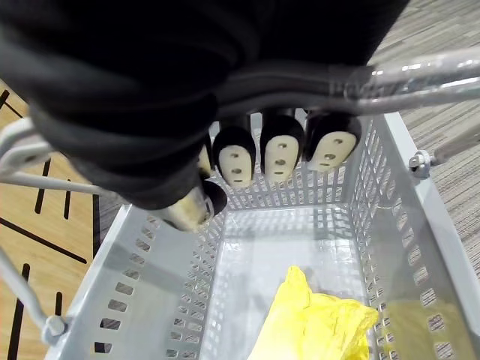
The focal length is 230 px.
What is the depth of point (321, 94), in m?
0.079
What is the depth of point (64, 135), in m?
0.064
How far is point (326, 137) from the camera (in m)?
0.094
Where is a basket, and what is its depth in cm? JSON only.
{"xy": [166, 292], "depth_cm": 26.0}
